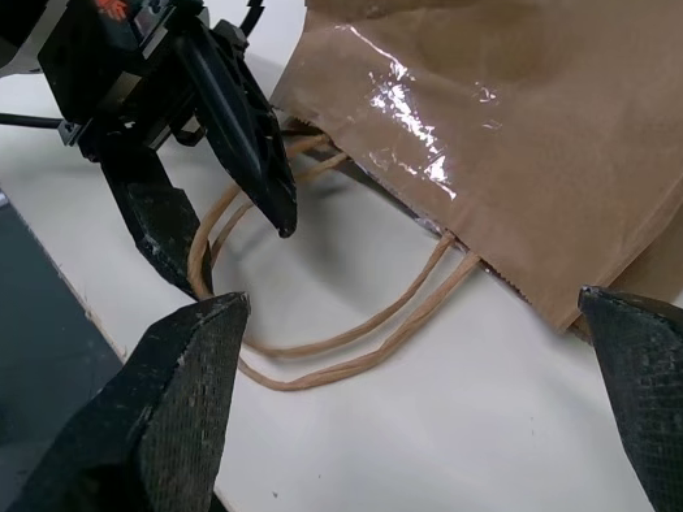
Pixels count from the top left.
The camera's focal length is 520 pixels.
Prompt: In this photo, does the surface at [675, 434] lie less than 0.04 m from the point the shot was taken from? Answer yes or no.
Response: no

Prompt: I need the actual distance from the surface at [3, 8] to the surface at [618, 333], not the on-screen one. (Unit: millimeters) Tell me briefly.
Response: A string stretched from the surface at [3, 8] to the surface at [618, 333] would measure 200 mm.

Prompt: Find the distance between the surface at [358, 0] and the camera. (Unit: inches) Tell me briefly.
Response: Relative to the camera, the surface at [358, 0] sits at a depth of 9.5 in.

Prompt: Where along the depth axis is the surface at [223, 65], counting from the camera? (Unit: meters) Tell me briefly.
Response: The distance between the lens and the surface at [223, 65] is 0.176 m.

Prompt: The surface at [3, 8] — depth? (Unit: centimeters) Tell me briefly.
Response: The camera sees the surface at [3, 8] at a depth of 16.8 cm.

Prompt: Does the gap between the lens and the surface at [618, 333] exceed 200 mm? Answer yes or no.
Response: no

